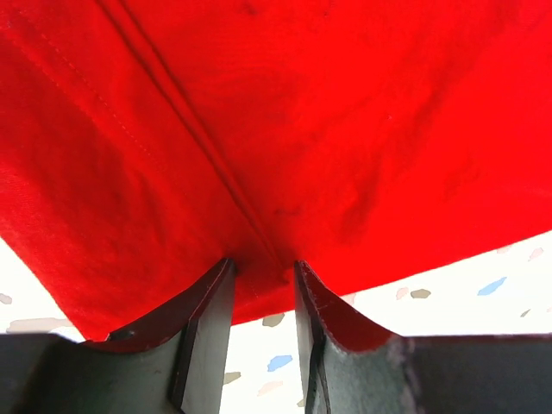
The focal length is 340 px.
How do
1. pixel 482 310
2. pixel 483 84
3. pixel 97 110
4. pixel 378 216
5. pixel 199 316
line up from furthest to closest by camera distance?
pixel 482 310 → pixel 378 216 → pixel 483 84 → pixel 97 110 → pixel 199 316

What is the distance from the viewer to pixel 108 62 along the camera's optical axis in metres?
0.100

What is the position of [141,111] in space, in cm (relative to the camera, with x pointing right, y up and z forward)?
(-4.6, 3.2, 10.9)

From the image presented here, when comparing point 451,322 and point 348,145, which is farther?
point 451,322

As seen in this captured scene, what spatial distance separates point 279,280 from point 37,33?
12.5 centimetres

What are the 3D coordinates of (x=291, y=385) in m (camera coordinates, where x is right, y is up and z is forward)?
(0.007, -0.114, 0.217)

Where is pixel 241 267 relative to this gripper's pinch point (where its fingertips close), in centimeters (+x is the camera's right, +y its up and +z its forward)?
(-1.0, -0.1, 0.2)

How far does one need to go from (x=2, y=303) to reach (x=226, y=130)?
0.396ft

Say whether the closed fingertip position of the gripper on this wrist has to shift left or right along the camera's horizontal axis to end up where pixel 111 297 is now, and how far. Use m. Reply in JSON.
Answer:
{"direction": "left", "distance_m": 0.065}

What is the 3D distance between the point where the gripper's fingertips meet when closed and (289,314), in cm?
4.5

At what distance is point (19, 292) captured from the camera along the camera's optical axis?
0.139m

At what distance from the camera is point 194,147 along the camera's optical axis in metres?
0.119

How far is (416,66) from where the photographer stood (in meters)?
0.119

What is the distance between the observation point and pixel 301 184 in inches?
5.32

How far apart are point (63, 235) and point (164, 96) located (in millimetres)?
66

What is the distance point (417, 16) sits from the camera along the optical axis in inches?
4.32

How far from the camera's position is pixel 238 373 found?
199 mm

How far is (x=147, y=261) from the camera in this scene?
0.457ft

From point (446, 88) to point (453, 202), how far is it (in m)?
0.053

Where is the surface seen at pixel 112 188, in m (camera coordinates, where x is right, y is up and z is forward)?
(-0.061, 0.008, 0.120)

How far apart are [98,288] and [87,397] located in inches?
4.54

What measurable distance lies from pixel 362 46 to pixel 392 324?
15.8 centimetres

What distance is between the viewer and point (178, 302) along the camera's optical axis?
3.70 inches

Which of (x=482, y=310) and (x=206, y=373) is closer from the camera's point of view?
(x=206, y=373)

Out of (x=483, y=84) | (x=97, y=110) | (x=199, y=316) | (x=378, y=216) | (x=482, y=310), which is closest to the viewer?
(x=199, y=316)

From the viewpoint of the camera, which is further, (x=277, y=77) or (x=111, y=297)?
(x=111, y=297)

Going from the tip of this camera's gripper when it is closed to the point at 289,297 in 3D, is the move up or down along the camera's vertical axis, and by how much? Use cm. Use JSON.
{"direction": "down", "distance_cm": 1.9}
